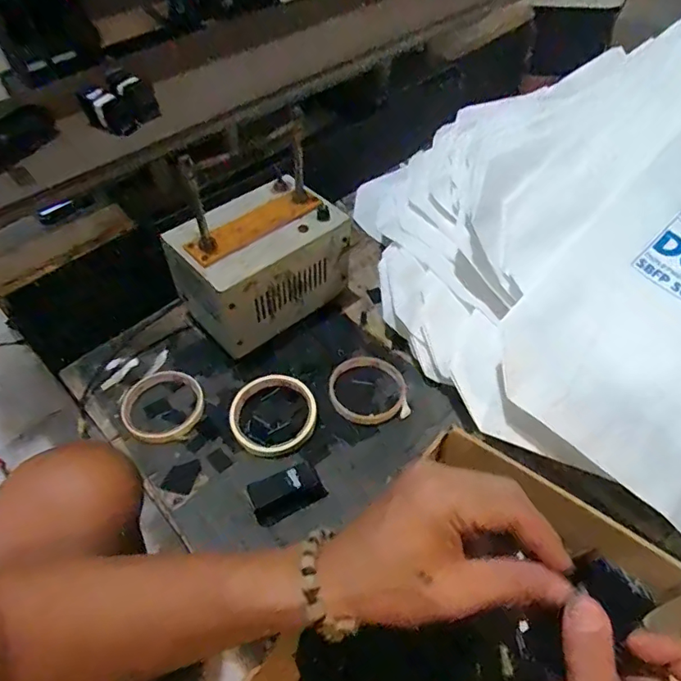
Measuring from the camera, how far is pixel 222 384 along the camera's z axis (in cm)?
55.9

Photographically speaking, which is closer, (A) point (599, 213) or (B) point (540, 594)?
(B) point (540, 594)

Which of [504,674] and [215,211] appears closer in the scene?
[504,674]

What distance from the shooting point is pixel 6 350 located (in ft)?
3.496

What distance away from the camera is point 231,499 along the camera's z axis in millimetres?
474

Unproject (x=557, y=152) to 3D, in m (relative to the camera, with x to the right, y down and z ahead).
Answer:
(0.234, -0.203, 0.564)

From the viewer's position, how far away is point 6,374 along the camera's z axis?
1063 mm

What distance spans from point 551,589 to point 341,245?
1.342ft

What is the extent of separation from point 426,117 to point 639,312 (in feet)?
2.023

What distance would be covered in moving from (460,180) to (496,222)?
0.372 feet

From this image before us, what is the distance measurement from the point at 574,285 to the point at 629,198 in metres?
0.122

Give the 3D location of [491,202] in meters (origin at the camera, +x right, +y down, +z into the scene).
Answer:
(0.153, -0.140, 0.528)

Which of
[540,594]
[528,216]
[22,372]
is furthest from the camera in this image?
[22,372]

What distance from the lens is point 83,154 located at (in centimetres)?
66.3

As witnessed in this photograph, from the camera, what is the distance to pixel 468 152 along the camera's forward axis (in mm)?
614

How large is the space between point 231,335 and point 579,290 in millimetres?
353

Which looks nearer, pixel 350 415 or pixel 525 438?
pixel 525 438

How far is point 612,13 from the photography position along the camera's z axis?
4.375 feet

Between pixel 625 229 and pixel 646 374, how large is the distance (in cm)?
15.5

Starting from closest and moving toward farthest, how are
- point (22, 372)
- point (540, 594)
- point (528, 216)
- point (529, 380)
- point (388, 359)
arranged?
point (540, 594), point (529, 380), point (528, 216), point (388, 359), point (22, 372)

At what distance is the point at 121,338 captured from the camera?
0.599 m

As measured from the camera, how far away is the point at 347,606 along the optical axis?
0.886 ft

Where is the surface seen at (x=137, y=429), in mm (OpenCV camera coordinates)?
(-212, 93, 523)
